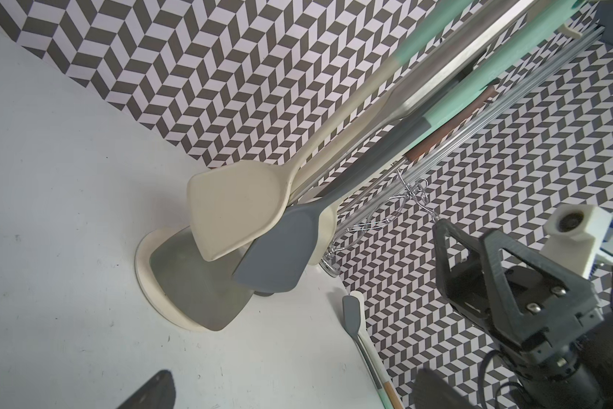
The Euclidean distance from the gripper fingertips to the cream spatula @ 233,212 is 143 mm.
